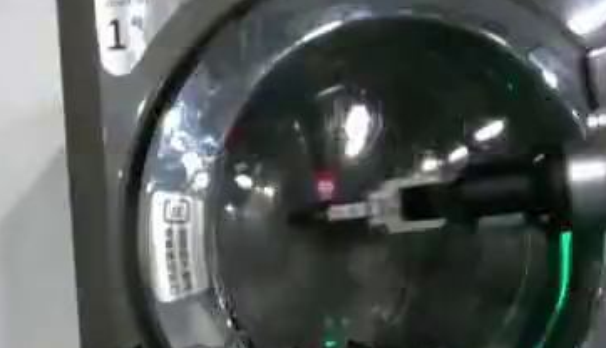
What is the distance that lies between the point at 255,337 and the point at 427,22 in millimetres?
386

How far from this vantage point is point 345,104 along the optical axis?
0.64 m

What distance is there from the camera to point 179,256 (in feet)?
1.81

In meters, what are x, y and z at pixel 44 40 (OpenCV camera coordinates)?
(-0.668, -0.346, 1.385)

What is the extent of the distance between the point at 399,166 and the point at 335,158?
7.5 centimetres

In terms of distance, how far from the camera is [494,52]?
658mm

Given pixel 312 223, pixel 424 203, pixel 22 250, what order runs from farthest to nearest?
pixel 22 250 > pixel 312 223 > pixel 424 203

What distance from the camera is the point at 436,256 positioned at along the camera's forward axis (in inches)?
25.95

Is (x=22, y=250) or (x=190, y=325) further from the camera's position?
(x=22, y=250)

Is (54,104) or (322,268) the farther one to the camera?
(54,104)

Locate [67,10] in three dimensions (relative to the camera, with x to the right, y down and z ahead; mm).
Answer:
(-250, -174, 576)

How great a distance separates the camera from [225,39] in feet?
1.93

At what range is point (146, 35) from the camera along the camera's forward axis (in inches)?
22.52

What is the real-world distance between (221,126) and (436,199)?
0.826 feet

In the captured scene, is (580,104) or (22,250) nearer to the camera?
(580,104)

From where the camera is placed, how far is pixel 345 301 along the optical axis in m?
0.63

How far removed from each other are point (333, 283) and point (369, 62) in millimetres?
249

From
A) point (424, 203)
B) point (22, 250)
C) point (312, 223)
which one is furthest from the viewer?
point (22, 250)

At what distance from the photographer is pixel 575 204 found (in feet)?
1.27

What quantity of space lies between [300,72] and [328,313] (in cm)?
26.8

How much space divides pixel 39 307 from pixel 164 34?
960 mm

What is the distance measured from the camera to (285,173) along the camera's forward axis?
0.62 m

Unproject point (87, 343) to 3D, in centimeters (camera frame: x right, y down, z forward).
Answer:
(-22.2, 17.5, 53.4)
